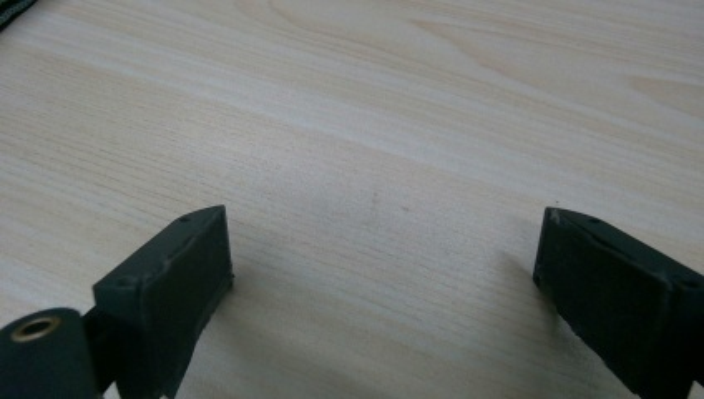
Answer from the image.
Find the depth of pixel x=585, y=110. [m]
0.132 meters

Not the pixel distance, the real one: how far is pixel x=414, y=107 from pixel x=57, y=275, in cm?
12.4 centimeters

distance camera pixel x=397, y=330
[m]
0.096 meters

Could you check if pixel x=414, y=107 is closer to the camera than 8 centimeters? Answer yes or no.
No

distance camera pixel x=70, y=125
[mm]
127 millimeters

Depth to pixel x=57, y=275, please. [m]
0.101 meters

